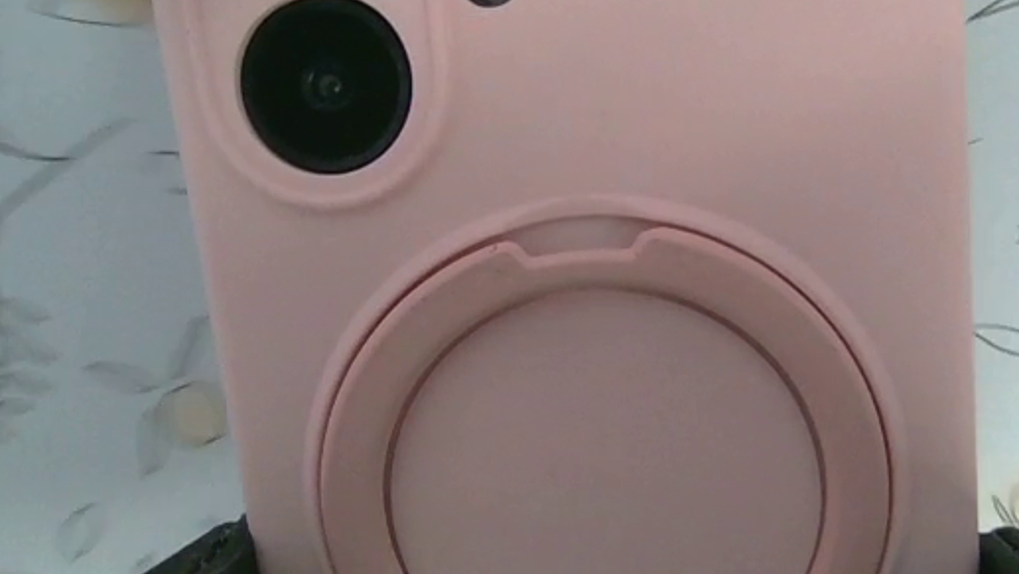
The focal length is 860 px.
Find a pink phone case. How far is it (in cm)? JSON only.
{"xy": [596, 324], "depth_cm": 8.1}
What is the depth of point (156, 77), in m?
0.115
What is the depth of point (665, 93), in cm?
7.8
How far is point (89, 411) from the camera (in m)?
0.121
